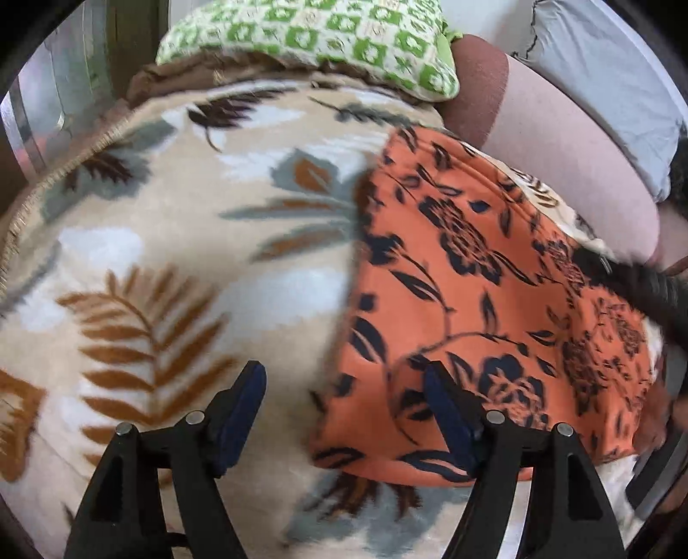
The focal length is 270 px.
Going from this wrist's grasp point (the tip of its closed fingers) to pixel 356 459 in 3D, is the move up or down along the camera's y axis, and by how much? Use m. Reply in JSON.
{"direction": "down", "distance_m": 0.039}

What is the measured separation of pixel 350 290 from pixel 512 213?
179 millimetres

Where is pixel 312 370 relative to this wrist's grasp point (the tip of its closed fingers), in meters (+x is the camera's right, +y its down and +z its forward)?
(-0.016, 0.006, 0.006)

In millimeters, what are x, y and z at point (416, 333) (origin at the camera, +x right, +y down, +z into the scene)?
(39, 20, 134)

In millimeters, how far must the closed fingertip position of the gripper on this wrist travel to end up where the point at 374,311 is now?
32

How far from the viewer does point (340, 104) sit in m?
0.269

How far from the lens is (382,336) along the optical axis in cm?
13.1

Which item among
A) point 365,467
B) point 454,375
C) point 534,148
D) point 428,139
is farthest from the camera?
point 534,148

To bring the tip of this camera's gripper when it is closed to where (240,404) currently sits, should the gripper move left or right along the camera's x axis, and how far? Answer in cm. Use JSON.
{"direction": "left", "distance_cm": 3.6}

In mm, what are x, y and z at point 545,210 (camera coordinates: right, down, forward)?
(316, -132, 306)

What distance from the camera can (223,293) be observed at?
14.6 cm

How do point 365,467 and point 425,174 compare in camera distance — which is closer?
point 365,467

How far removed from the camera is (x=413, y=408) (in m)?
0.115

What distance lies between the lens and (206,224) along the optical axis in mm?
168

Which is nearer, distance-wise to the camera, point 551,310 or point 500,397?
point 500,397

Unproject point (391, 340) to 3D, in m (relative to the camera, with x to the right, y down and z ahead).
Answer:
(0.024, 0.023, 0.130)

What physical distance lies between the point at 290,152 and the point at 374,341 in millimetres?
197

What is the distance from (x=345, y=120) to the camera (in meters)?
0.266

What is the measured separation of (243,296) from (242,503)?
0.381 feet

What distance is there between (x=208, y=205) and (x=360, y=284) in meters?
0.135

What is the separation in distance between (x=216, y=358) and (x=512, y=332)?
0.181m

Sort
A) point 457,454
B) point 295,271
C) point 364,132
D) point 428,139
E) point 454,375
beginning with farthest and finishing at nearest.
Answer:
point 364,132 > point 428,139 > point 295,271 > point 454,375 > point 457,454

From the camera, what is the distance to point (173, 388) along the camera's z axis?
112 millimetres

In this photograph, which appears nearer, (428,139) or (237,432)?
(237,432)

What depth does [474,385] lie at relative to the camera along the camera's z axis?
12.3 cm

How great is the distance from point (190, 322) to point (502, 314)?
0.639 feet

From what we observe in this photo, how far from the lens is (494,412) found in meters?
0.073
